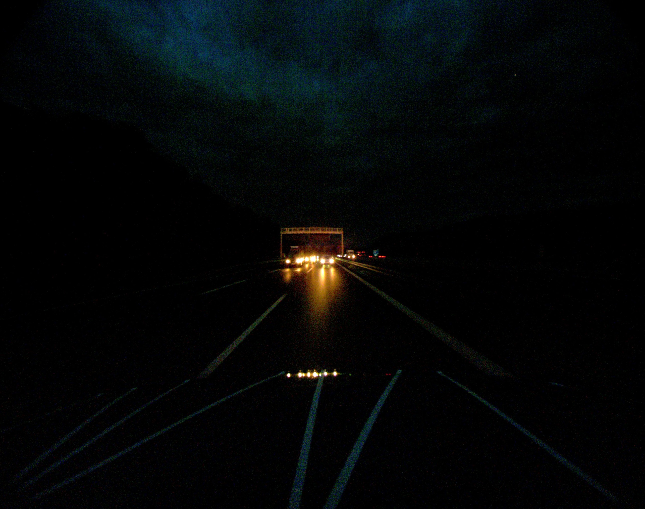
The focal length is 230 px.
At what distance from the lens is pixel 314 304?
7.71 metres

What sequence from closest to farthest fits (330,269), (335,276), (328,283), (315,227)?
1. (328,283)
2. (335,276)
3. (330,269)
4. (315,227)

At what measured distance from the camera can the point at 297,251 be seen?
104 feet

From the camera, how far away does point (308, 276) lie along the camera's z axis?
55.4 ft

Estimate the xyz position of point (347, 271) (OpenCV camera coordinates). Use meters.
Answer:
(2.24, 1.33, 21.34)

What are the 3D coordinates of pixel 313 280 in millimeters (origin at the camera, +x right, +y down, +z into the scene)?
(-642, 1523, 14562)

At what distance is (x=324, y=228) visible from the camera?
201 ft

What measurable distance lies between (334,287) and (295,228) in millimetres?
51524

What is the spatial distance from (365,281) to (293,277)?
19.6 feet

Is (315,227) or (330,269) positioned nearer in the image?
(330,269)

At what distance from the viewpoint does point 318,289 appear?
10.9 m

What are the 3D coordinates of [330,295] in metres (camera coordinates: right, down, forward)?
(0.28, 1.55, 9.04)

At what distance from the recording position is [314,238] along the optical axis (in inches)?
2426

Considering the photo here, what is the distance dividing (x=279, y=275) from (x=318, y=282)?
6.03 m

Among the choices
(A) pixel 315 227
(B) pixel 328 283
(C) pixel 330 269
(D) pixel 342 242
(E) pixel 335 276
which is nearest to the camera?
(B) pixel 328 283

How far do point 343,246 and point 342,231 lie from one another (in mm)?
4081

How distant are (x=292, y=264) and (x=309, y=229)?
31180 millimetres

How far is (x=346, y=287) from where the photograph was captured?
11.3 m

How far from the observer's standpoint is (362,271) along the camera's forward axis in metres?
18.8

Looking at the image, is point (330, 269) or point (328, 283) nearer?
point (328, 283)

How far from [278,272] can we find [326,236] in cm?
4032

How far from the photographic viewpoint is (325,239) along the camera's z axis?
64.3m

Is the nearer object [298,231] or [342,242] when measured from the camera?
[298,231]
